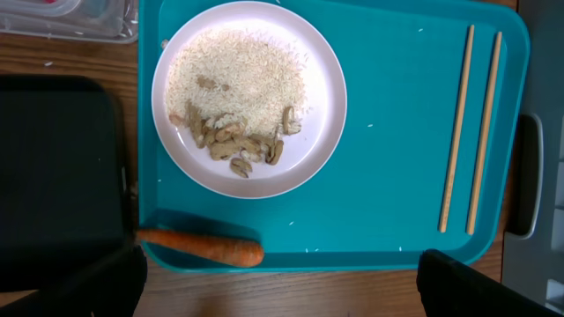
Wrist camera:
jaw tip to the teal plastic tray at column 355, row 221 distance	25.3 cm.
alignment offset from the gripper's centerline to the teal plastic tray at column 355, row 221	8.4 cm to the right; 13.8 cm down.
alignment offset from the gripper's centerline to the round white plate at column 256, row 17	2.5 cm to the left; 7.4 cm up.
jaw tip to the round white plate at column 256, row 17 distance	24.2 cm.
